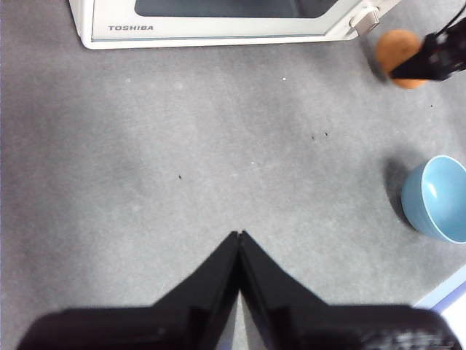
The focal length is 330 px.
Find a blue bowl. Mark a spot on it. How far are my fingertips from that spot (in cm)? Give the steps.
Where the fingertips would meet: pixel (241, 255), depth ≈ 12.3 cm
Blue bowl: pixel (434, 189), depth ≈ 49.7 cm
Forward = object depth − fingertip depth = 49.7 − 12.3 = 37.4 cm
Right of the fingertips ≈ 29.2 cm
Down from the fingertips ≈ -0.9 cm
Total distance = √(forward² + right² + down²) = √(37.4² + 29.2² + (-0.9)²) = 47.5 cm
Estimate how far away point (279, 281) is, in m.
0.090
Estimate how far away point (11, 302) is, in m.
0.267
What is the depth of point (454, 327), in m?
0.470
